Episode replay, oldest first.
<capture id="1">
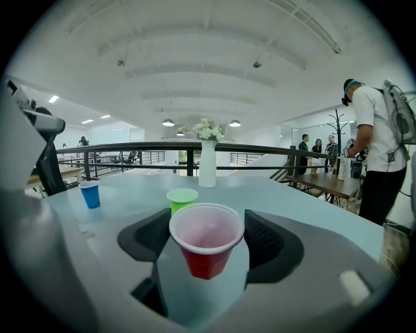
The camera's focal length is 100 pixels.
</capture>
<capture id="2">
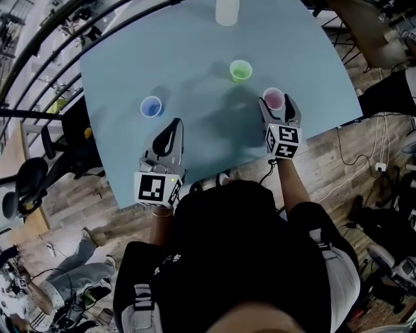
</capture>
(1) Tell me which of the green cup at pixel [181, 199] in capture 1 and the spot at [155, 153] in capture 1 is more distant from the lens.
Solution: The spot at [155, 153] in capture 1.
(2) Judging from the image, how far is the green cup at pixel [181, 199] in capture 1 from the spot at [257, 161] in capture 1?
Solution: 2.76 m.
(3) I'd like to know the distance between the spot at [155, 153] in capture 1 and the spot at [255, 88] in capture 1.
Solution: 7.00 m.
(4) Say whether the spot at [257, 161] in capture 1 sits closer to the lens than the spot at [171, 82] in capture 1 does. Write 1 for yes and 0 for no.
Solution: 1
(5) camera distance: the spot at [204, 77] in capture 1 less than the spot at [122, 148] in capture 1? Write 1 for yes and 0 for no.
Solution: 0
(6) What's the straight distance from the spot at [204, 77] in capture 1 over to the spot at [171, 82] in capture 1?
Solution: 1.36 m.
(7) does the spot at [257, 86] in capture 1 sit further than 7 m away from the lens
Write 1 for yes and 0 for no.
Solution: 0
